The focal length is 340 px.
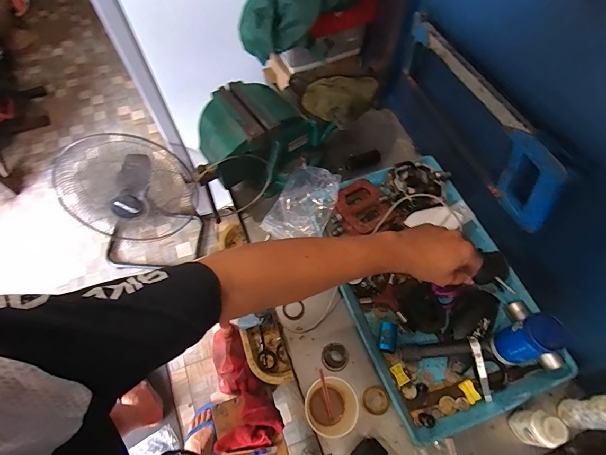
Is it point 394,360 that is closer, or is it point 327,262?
point 327,262

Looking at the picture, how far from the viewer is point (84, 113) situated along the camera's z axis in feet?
6.138

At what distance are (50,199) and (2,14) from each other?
3.418ft

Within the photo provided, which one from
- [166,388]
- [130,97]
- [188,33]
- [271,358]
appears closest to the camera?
[271,358]

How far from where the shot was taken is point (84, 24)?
2053mm

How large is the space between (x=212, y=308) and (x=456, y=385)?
423mm

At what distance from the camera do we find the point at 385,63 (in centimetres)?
73.8

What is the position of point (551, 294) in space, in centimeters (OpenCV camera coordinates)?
(40.9, 11.0, 56.5)

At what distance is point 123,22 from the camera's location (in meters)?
0.934

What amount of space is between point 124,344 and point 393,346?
41.7 centimetres

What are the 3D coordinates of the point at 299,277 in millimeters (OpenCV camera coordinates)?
(-4, 57, 395)

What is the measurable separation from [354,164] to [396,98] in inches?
6.97

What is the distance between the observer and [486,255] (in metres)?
0.605

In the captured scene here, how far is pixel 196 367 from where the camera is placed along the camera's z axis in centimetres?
133.1

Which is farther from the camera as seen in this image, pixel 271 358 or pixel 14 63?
pixel 14 63

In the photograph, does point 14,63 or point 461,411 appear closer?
point 461,411

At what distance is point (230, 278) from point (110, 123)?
1894mm

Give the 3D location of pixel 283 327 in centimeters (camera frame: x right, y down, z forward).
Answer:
(-3.4, 17.0, 58.2)

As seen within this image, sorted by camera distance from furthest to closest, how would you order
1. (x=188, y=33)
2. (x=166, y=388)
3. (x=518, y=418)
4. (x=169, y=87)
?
(x=166, y=388) → (x=169, y=87) → (x=188, y=33) → (x=518, y=418)

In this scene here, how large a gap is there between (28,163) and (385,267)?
6.454 feet

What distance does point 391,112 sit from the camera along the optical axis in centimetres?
78.5

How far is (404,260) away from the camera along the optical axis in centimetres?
44.2

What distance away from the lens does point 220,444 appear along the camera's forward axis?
1.021 metres
